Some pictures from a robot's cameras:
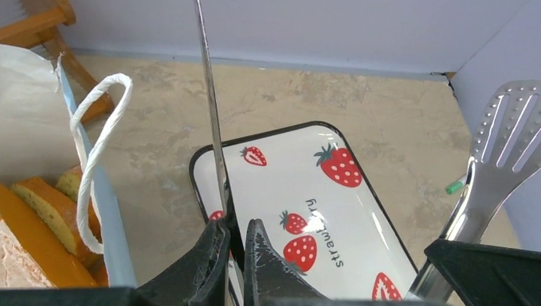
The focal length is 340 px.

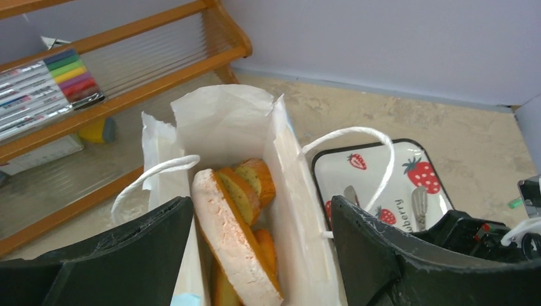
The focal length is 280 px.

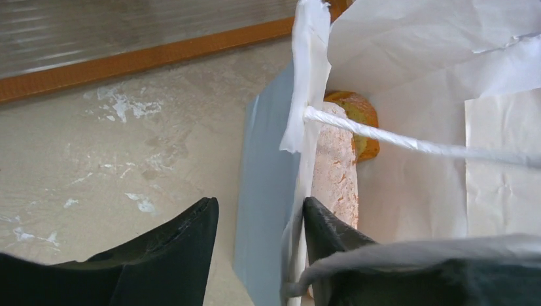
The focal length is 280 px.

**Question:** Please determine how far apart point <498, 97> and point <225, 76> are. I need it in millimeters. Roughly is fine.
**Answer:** ~279 millimeters

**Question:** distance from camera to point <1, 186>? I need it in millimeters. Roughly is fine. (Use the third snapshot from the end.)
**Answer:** ~275 millimeters

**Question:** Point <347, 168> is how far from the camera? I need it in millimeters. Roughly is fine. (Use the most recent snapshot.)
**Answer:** ~194 millimeters

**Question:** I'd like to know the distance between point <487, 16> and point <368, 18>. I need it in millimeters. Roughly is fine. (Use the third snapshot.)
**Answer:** ~65 millimeters

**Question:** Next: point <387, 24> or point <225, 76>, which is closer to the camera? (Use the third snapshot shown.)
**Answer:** point <387, 24>

